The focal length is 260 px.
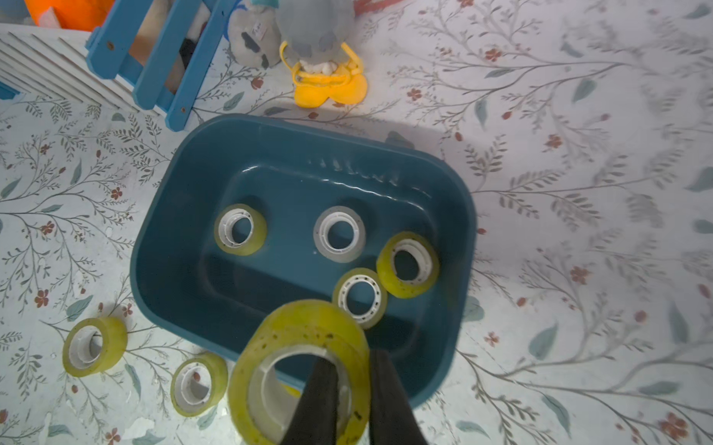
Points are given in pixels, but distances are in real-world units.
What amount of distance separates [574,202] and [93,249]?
1.606 ft

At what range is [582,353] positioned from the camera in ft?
0.672

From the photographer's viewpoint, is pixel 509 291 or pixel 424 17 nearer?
pixel 509 291

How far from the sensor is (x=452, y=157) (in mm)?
254

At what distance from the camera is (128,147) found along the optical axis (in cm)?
30.8

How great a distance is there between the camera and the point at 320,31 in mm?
243

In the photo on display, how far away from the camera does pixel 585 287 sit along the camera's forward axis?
0.215 metres

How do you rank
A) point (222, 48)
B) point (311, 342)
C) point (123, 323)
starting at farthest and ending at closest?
point (222, 48), point (123, 323), point (311, 342)

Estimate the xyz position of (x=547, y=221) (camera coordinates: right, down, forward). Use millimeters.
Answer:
(168, -1, 230)

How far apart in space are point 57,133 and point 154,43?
20.3 cm

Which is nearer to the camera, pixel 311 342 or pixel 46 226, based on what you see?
pixel 311 342

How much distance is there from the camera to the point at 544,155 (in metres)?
0.244

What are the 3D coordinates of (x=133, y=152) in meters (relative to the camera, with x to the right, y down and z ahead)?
(-0.270, -0.079, 0.305)

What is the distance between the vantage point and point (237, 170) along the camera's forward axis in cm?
26.8

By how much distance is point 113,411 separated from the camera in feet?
0.785

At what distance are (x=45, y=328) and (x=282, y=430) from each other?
1.156ft

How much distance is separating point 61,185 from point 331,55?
359 millimetres

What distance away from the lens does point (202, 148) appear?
0.746 ft

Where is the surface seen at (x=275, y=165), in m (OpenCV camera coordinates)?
(-0.085, -0.056, 0.269)

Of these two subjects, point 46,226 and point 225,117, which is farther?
point 46,226

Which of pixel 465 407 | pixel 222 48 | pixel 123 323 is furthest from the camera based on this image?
pixel 222 48

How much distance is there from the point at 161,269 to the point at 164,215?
0.138 feet

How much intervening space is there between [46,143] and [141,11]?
0.789ft
